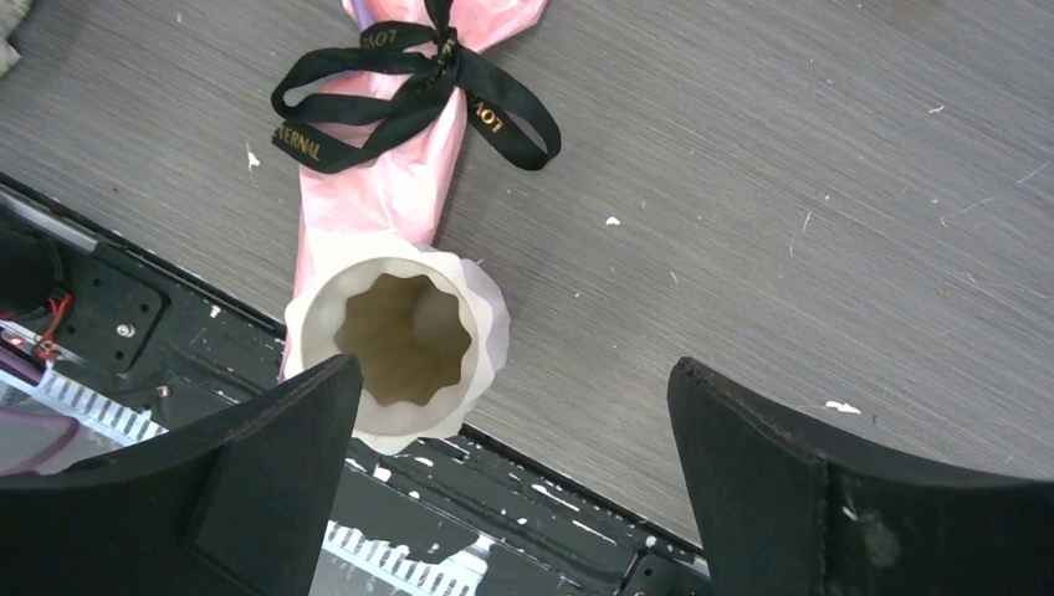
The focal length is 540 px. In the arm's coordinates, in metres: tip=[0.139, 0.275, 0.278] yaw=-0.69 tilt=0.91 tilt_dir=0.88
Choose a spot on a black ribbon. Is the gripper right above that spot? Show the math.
Black ribbon: pixel (502, 99)
Going straight down, the gripper lands at: (515, 339)
Error right in the picture ≈ -0.008 m
Error up in the picture ≈ 0.156 m
Picture right, in the arm's axes = (cos(yaw), sin(yaw)) = (cos(-0.69), sin(-0.69)) = (0.771, -0.637)
Picture up, in the arm's axes = (-sin(yaw), cos(yaw)) = (0.637, 0.771)
Move = error right × picture right + error up × picture up = -0.008 × (0.771, -0.637) + 0.156 × (0.637, 0.771) = (0.093, 0.125) m
Goal = tip + move = (0.139, 0.275) + (0.093, 0.125) = (0.232, 0.400) m
Distance to move = √(0.093² + 0.125²) = 0.156 m
Lined up (within 0.02 m)? 0.156 ≥ 0.02, so no
